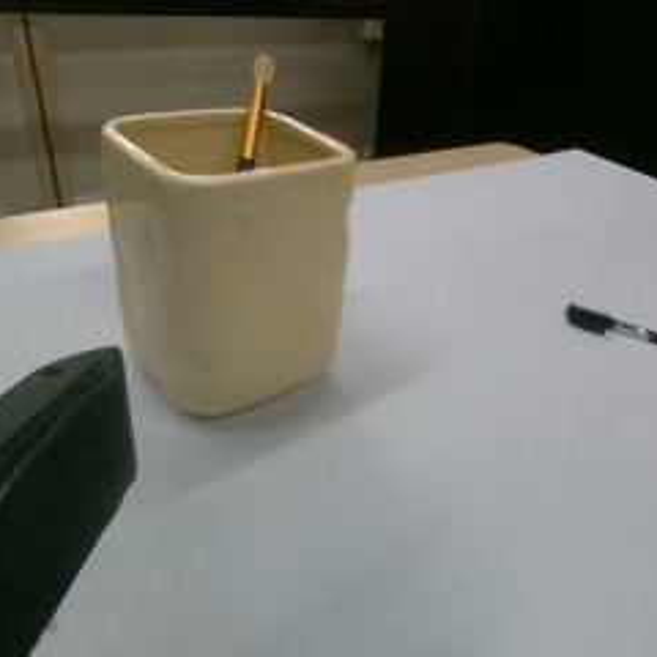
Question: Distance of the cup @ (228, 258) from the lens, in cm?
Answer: ~21.2 centimetres.

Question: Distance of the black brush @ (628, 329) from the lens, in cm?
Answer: ~35.7 centimetres.

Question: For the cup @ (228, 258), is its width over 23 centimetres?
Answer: No.

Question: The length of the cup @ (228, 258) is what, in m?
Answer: ~0.136 metres.

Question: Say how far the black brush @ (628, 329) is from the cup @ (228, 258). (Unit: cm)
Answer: ~25.7 centimetres.

